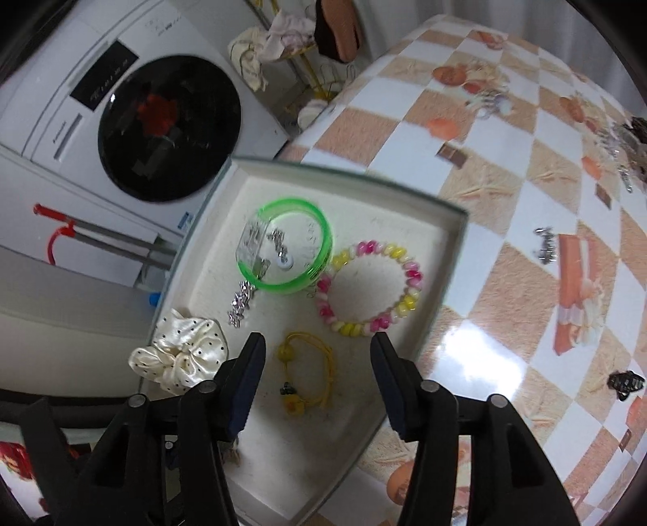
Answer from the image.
The spot at pixel (x=309, y=480) has a depth from the camera of 151mm.
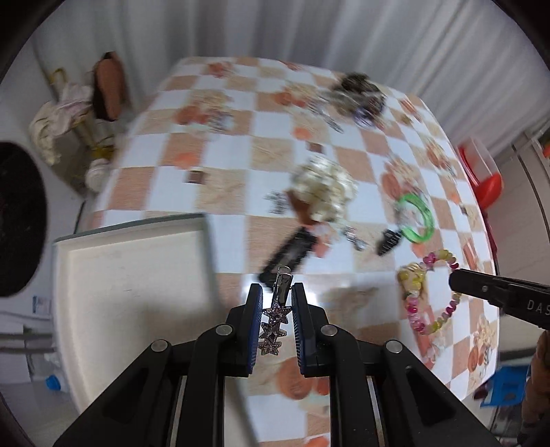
The spot at pixel (x=177, y=67) has a depth from the camera of 346mm.
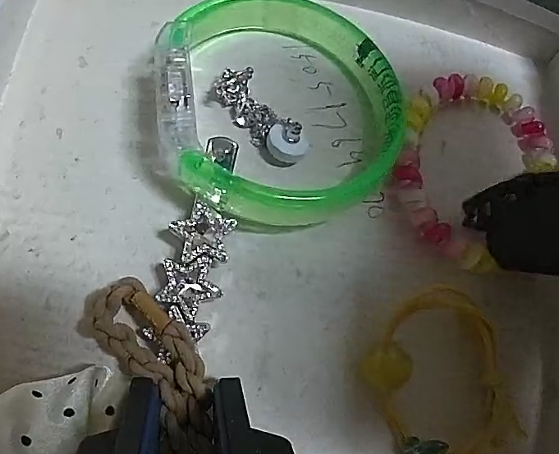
The spot at pixel (x=235, y=65) has a depth from the camera of 157mm.
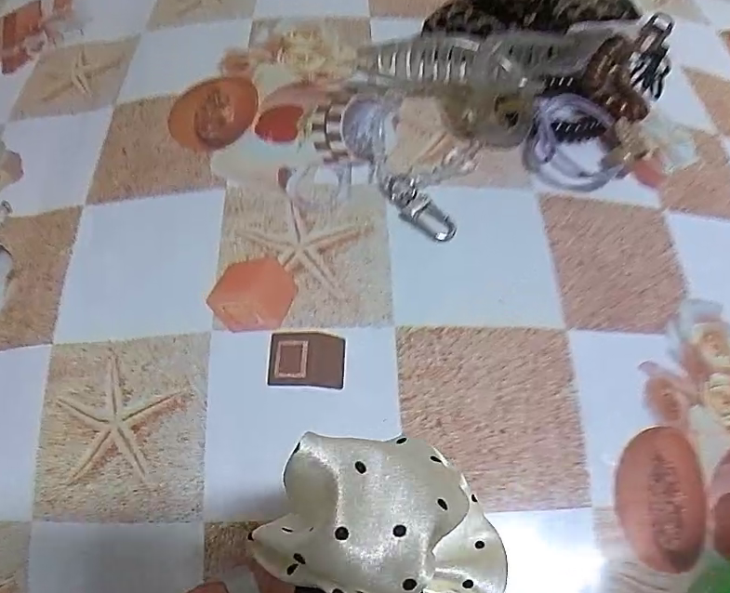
The spot at pixel (x=121, y=227) has a depth from the camera of 221mm.
